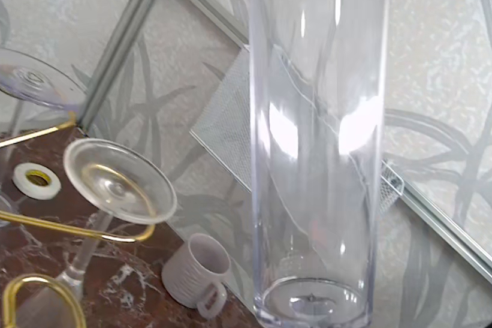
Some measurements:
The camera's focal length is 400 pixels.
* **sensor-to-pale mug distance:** 67.8 centimeters
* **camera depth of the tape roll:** 69.0 centimeters
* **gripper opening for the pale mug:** 11.3 centimeters
